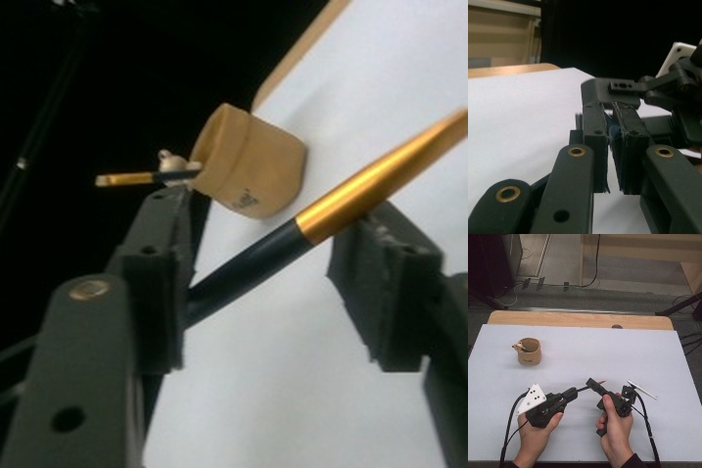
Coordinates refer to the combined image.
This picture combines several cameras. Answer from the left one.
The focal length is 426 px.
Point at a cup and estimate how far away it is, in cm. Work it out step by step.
Location: (250, 170)
Endpoints: (227, 208), (268, 124)
Size in the image = sqrt((268 - 227)**2 + (208 - 124)**2) = 93 px
Actual size ~ 7.5 cm
Depth = focal length * actual size / size in the image = 426 * 7.5 / 93 = 34.4 cm
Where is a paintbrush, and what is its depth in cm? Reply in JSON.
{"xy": [389, 164], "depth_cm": 9.2}
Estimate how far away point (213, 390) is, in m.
0.348
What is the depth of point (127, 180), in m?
0.326
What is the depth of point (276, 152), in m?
0.323
